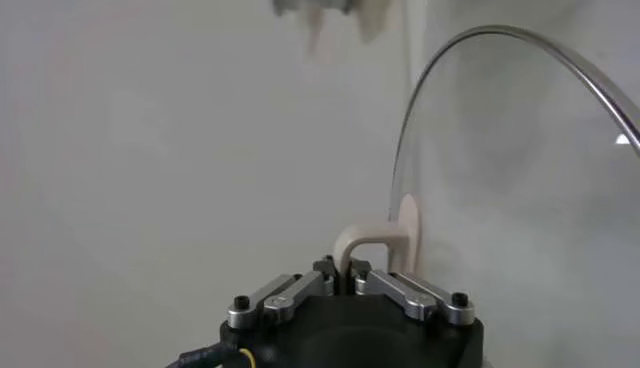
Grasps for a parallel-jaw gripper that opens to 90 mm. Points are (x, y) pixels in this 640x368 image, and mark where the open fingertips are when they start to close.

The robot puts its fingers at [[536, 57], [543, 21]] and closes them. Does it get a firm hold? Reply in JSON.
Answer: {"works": true}

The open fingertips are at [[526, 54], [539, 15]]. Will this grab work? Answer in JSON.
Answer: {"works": true}

